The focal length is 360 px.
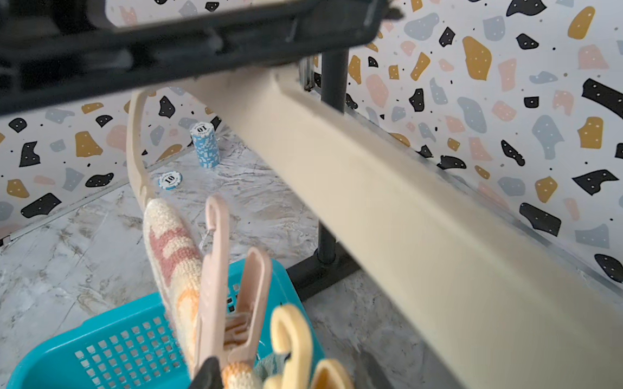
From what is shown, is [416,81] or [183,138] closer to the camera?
[416,81]

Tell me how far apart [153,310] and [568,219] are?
55.6cm

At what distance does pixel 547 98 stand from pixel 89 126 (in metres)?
0.700

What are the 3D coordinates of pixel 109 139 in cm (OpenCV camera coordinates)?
(-36.9, -9.5, 63.5)

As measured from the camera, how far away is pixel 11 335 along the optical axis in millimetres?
448

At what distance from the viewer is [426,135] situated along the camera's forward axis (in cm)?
66.7

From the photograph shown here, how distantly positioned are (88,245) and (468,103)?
616 mm

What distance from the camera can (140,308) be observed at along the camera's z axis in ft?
1.182

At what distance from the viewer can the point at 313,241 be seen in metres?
0.543

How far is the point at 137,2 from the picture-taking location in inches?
21.60

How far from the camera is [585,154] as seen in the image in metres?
0.486

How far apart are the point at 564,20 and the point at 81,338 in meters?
0.611

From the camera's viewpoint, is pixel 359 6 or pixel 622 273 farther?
pixel 622 273

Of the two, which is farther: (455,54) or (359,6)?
(455,54)

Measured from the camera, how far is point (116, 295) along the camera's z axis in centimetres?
48.4

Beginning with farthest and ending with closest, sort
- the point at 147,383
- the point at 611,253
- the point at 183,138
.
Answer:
the point at 183,138 > the point at 611,253 > the point at 147,383

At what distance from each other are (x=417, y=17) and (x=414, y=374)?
47.1 centimetres

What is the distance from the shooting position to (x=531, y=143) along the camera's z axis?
1.743ft

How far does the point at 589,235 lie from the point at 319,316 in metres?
0.387

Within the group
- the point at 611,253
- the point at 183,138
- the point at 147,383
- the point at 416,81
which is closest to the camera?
the point at 147,383

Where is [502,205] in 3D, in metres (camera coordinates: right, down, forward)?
(0.306, 0.014, 0.612)

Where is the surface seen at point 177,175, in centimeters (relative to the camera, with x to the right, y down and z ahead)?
(-24.0, -3.4, 63.3)

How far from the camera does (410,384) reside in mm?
425
